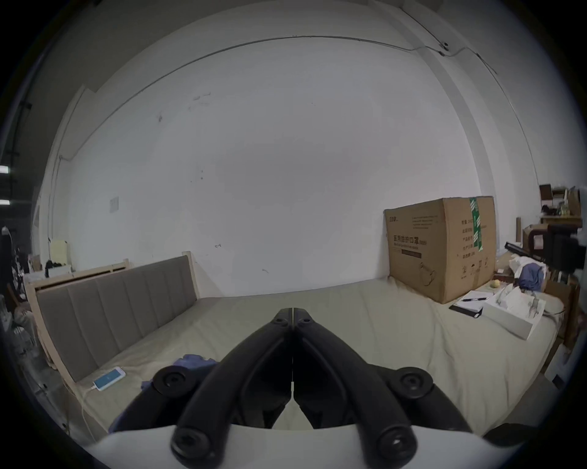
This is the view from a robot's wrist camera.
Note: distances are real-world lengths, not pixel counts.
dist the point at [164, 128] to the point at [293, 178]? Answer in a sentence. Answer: The point at [293, 178] lies at a distance from the point at [164, 128] of about 147.9 cm.
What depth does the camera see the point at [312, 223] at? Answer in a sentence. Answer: The distance between the lens and the point at [312, 223] is 119.6 cm.
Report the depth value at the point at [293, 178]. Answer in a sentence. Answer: The camera is separated from the point at [293, 178] by 119.1 cm.
